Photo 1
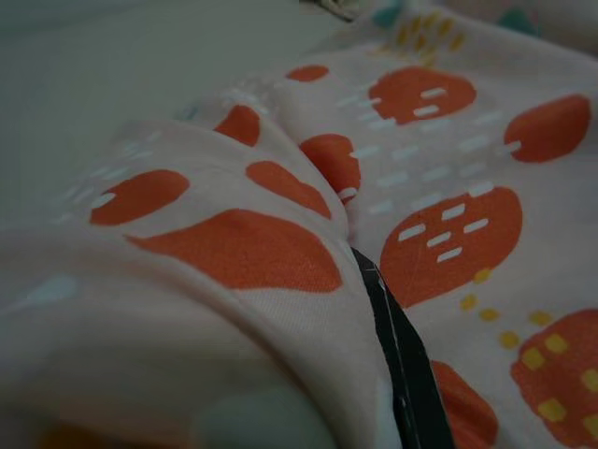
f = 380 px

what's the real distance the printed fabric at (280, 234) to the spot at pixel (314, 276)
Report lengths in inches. About 0.4 inches.
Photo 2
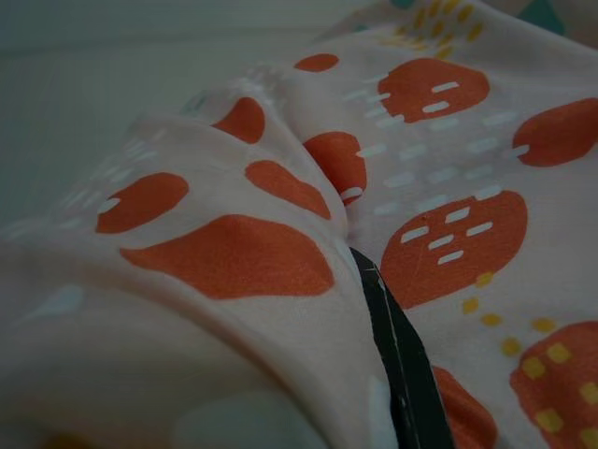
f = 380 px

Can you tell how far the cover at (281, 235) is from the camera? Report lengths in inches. About 2.7 inches.
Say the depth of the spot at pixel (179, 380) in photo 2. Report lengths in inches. About 2.6 inches.
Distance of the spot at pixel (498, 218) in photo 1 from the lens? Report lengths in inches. About 4.0 inches.
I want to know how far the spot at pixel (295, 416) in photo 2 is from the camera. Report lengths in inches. About 2.4 inches.
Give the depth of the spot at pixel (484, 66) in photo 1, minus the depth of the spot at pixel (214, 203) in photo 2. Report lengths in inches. 2.0 inches.
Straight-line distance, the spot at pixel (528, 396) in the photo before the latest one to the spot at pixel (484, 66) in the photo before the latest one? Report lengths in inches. About 4.0 inches.
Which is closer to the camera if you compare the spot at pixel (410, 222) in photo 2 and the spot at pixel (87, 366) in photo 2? The spot at pixel (87, 366) in photo 2.
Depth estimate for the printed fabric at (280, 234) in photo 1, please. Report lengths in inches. About 2.6 inches.
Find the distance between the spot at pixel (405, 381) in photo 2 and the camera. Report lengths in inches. About 2.5 inches.
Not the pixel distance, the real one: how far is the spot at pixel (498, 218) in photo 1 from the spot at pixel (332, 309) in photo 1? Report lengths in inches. About 2.5 inches.
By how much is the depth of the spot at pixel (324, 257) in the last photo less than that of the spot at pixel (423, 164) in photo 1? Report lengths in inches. 1.6 inches.
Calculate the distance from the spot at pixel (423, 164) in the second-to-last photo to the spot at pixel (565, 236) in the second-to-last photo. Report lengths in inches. About 1.6 inches.
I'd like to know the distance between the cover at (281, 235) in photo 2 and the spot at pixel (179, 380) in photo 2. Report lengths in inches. About 1.2 inches.
